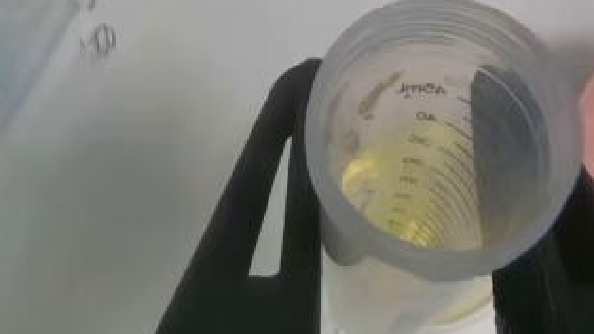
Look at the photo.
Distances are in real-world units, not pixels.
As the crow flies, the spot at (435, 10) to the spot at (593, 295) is 2 inches.
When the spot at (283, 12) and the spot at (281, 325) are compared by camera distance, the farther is the spot at (283, 12).
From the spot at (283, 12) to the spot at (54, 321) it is 8 inches.
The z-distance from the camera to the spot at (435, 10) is 4 inches.
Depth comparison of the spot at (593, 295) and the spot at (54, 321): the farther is the spot at (54, 321).
